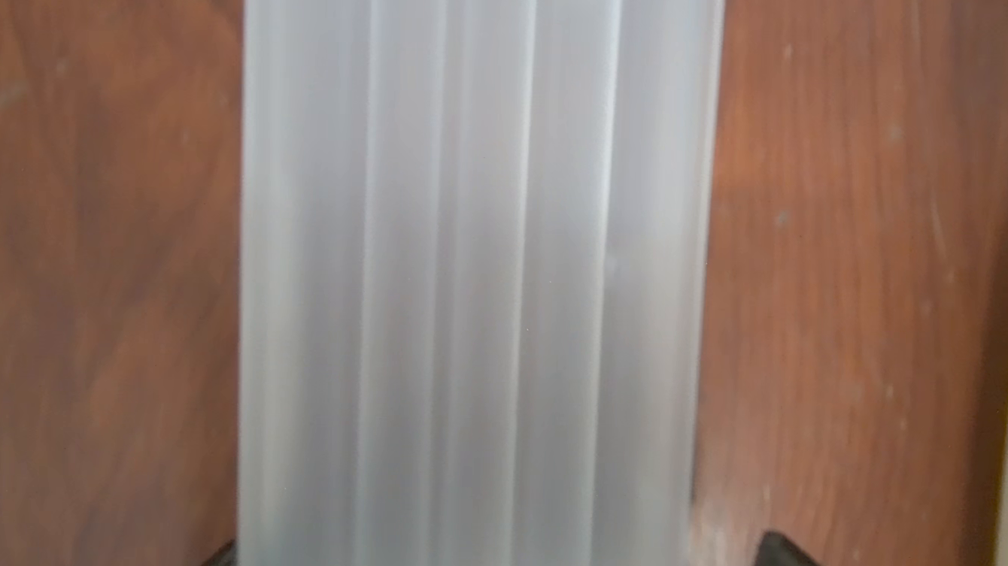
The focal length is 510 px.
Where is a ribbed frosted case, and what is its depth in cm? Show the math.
Pixel: (483, 207)
Edge pixels: (242, 248), (703, 256)
Apparent size = √((703 - 242)² + (256 - 248)²) = 461 px
Real size ≈ 9.0 cm
Depth = focal length · real size / apparent size = 510 · 9.0 / 461 = 10.0 cm
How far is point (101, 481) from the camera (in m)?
0.095
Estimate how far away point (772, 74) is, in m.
0.107
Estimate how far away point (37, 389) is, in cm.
9.3
